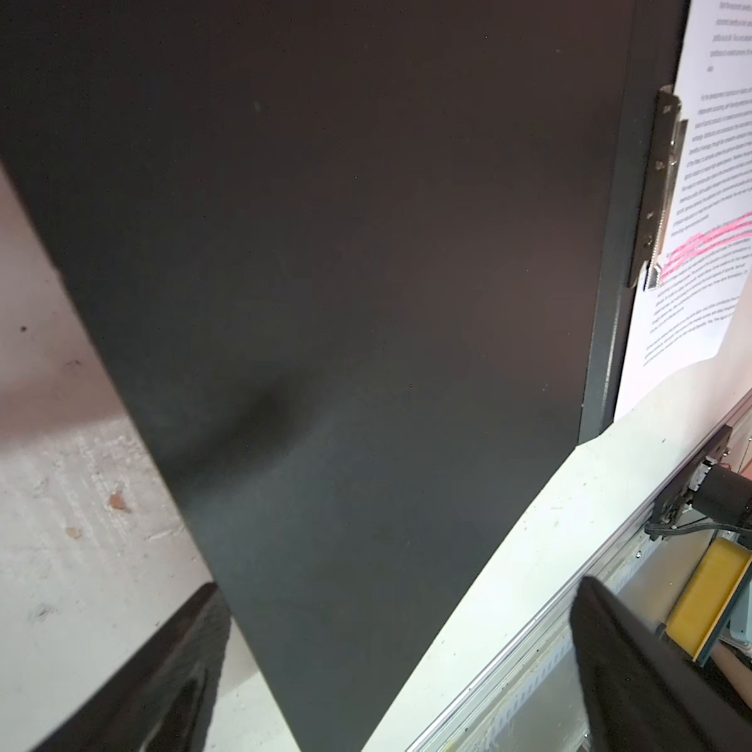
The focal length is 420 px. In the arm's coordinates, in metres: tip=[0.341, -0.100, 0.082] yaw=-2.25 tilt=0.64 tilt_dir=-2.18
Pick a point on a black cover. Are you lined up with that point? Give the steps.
Black cover: pixel (311, 259)
Where the gripper would land, going straight down: (266, 454)
Error right in the image ~ 0.011 m
Error up in the image ~ 0.064 m
Image right, in the arm's axes = (cos(yaw), sin(yaw)) = (cos(-2.25), sin(-2.25)) = (-0.628, -0.778)
Image up, in the arm's axes = (-sin(yaw), cos(yaw)) = (0.778, -0.628)
Move = error right * image right + error up * image up = 0.011 * (-0.628, -0.778) + 0.064 * (0.778, -0.628) = (0.043, -0.049) m
Target = tip + move = (0.341, -0.100) + (0.043, -0.049) = (0.384, -0.149) m
Length of the move = sqrt(0.043**2 + (-0.049)**2) = 0.065 m
Lined up (within 0.02 m)? 0.065 >= 0.02, so no
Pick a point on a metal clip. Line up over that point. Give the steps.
Metal clip: pixel (661, 187)
Where the gripper would land, going straight down: (266, 454)
Error right in the image ~ 0.231 m
Error up in the image ~ 0.075 m
Image right, in the arm's axes = (cos(yaw), sin(yaw)) = (cos(-2.25), sin(-2.25)) = (-0.628, -0.778)
Image up, in the arm's axes = (-sin(yaw), cos(yaw)) = (0.778, -0.628)
Move = error right * image right + error up * image up = 0.231 * (-0.628, -0.778) + 0.075 * (0.778, -0.628) = (-0.087, -0.227) m
Target = tip + move = (0.341, -0.100) + (-0.087, -0.227) = (0.254, -0.327) m
Length of the move = sqrt((-0.087)**2 + (-0.227)**2) = 0.243 m
Already lined up (within 0.02 m)? 0.243 >= 0.02, so no
